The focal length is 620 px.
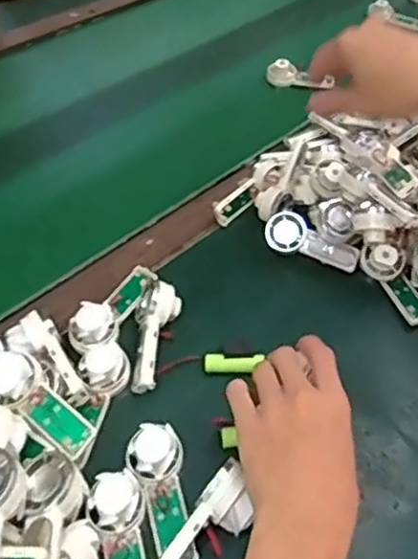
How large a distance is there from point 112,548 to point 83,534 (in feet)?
0.082

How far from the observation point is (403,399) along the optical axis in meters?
0.537

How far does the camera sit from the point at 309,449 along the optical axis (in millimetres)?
421

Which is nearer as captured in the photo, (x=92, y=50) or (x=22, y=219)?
(x=22, y=219)

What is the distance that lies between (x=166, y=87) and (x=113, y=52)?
0.403ft

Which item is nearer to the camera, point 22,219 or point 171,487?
point 171,487

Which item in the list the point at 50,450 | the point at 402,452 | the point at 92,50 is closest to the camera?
the point at 50,450

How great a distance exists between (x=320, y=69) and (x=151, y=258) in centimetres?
25.3

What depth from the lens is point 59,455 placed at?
469 millimetres

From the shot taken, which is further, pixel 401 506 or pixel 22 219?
pixel 22 219

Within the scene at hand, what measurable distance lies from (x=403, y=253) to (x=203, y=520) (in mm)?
292

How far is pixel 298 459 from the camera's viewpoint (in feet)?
1.368

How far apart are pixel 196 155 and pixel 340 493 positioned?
808mm

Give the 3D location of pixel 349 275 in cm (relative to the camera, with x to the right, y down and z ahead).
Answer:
(13.7, -0.7, 60.4)

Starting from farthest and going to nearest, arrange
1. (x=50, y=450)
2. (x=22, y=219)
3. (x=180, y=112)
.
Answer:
(x=180, y=112) > (x=22, y=219) > (x=50, y=450)

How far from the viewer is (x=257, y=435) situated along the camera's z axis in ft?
1.450

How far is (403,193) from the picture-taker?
54.4 centimetres

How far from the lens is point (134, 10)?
38.56 inches

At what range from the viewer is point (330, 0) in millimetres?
1175

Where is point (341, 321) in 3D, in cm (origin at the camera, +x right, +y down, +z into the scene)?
(12.4, 3.4, 58.6)

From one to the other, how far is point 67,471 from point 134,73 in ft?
2.350

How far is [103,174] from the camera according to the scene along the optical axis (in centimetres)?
99.1

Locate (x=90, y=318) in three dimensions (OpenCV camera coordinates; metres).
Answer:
(-0.096, 0.026, 0.547)
